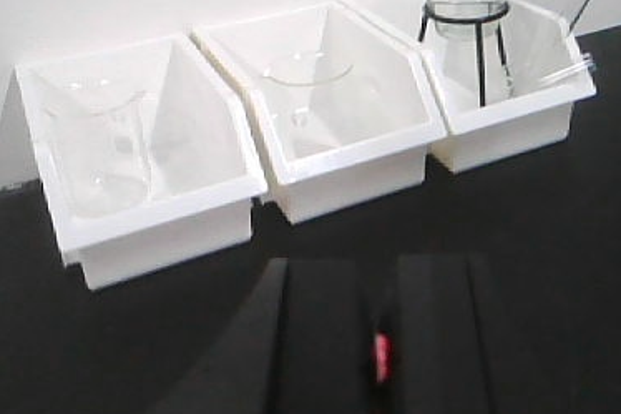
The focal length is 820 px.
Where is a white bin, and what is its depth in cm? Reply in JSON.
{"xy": [205, 172], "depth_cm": 69.1}
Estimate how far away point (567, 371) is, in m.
0.513
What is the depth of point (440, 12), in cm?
73.9
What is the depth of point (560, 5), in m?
1.002
